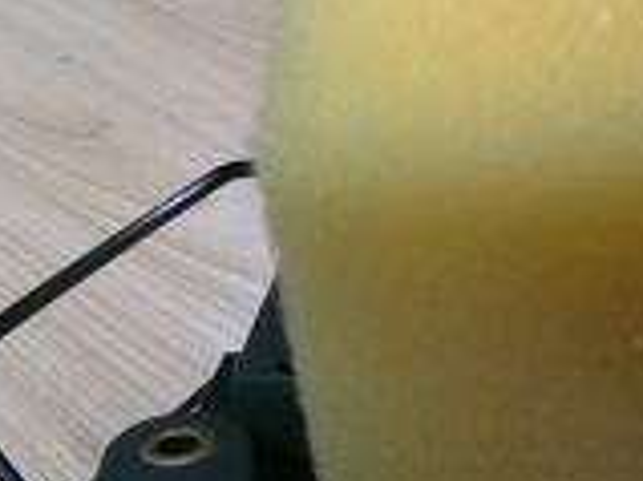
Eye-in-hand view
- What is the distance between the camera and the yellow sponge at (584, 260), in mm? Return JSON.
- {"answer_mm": 40}
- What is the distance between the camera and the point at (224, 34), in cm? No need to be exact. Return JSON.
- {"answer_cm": 28}
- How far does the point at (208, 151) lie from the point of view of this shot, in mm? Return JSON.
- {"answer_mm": 247}
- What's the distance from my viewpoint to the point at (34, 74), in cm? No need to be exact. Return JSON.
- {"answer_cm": 28}
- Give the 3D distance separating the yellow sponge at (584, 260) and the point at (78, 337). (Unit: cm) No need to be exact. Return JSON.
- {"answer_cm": 19}
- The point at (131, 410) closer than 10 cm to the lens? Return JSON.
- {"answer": false}
